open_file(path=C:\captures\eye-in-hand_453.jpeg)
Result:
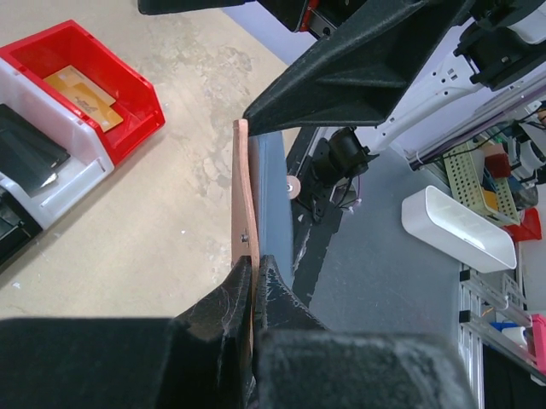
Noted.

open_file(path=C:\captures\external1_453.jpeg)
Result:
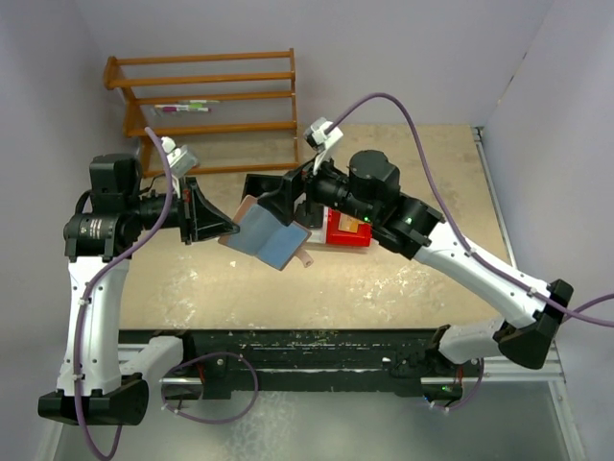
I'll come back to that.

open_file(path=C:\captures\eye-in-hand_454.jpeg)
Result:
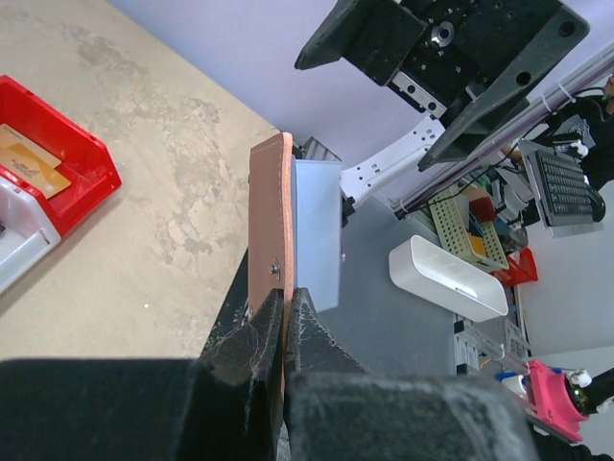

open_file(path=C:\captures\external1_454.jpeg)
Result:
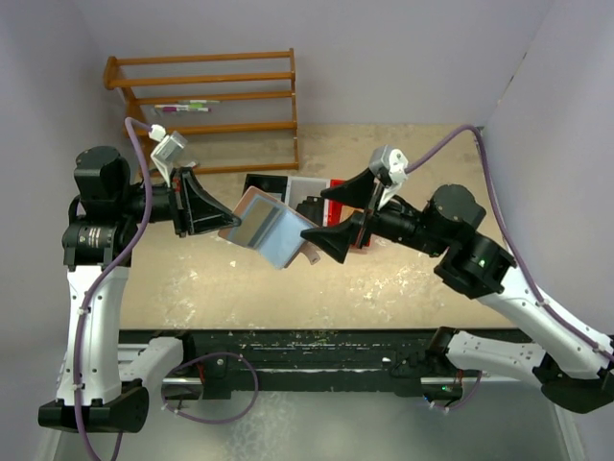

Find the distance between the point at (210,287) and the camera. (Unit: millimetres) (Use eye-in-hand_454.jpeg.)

Close to 583 millimeters.

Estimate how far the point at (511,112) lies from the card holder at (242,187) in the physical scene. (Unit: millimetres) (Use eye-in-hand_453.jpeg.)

Close to 828 millimeters.

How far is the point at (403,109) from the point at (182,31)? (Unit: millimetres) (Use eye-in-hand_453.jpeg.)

About 474 millimeters.

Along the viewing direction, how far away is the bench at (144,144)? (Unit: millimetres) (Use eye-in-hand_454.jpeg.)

Roughly 637 millimeters from the viewpoint.

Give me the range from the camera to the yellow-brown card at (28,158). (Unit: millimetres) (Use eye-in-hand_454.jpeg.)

Roughly 504 millimeters.

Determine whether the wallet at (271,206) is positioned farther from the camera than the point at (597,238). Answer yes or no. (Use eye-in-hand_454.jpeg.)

No.

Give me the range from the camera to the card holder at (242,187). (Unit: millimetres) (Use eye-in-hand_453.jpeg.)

The camera is 133 millimeters from the card holder at (242,187).

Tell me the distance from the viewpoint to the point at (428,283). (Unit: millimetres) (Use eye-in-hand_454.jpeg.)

Its depth is about 822 millimeters.

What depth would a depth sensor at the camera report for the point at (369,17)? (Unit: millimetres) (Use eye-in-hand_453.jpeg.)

About 125 millimeters from the camera.

